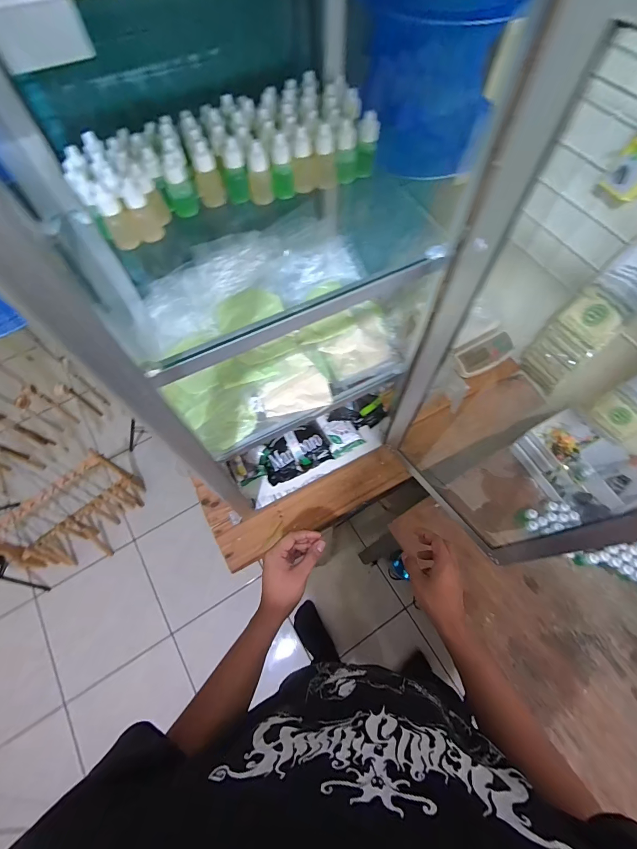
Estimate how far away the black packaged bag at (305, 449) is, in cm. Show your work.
Edge pixels: (265, 471), (326, 439)
True size ≈ 13.1 cm
Size in the image = √((326 − 265)² + (471 − 439)²) = 69 px
Focal length ≈ 360 px
Distance from the camera = focal length × true size / size in the image = 360 × 13.1 / 69 = 68.3 cm
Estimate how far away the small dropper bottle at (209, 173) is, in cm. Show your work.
Edge pixels: (198, 141), (217, 207)
True size ≈ 7.2 cm
Size in the image = √((217 − 198)² + (207 − 141)²) = 69 px
Distance from the camera = focal length × true size / size in the image = 360 × 7.2 / 69 = 37.6 cm
